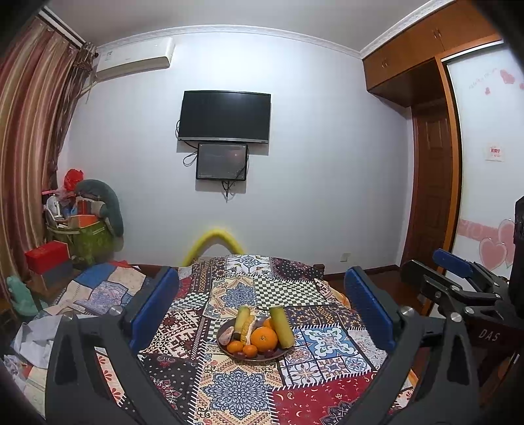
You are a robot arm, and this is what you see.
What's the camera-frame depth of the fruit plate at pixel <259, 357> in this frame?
It's about 0.4 m away.

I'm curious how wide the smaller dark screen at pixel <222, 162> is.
It's about 0.4 m across.

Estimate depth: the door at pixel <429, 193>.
1.6 m or so.

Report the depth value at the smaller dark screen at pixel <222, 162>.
The camera is 1.5 m from the smaller dark screen at pixel <222, 162>.

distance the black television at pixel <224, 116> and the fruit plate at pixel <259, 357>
I'd say 1.6 m.

